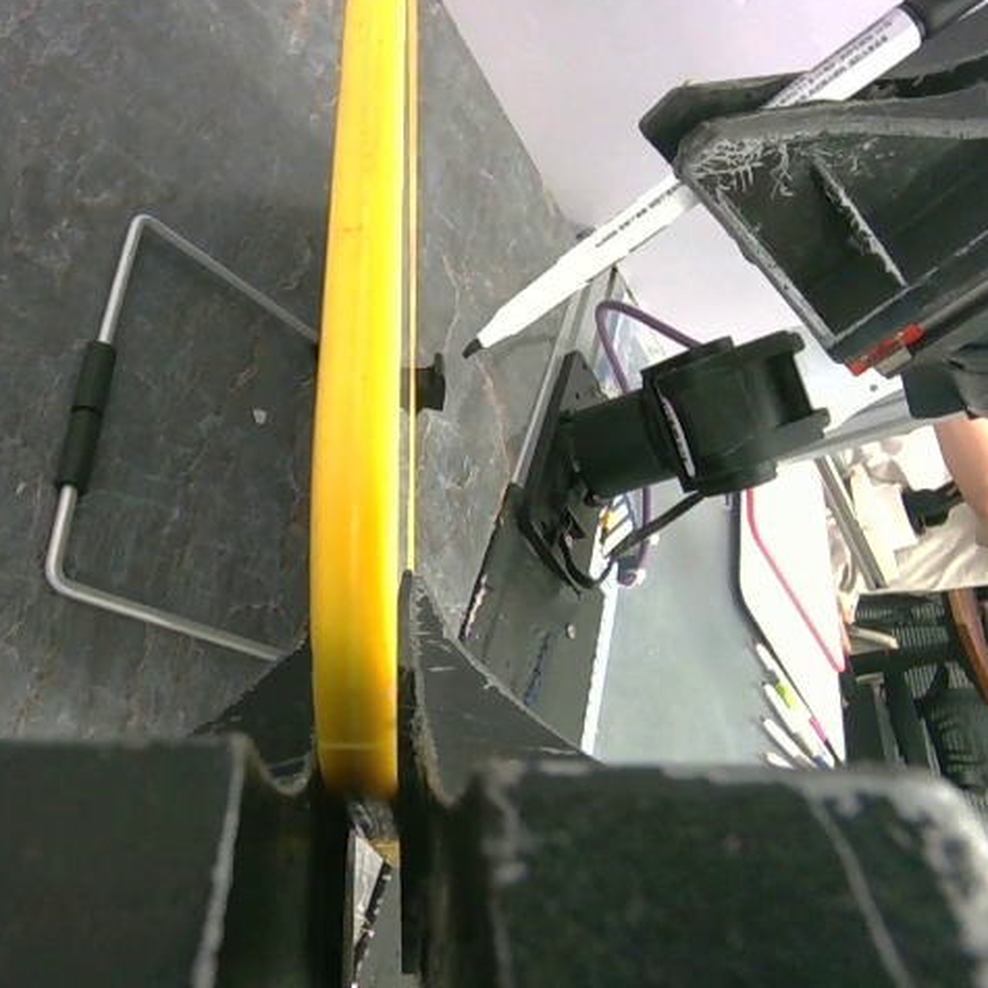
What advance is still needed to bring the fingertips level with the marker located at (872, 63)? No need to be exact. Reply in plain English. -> About 115 mm.
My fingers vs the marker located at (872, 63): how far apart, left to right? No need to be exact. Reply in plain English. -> Estimate: 115 mm right.
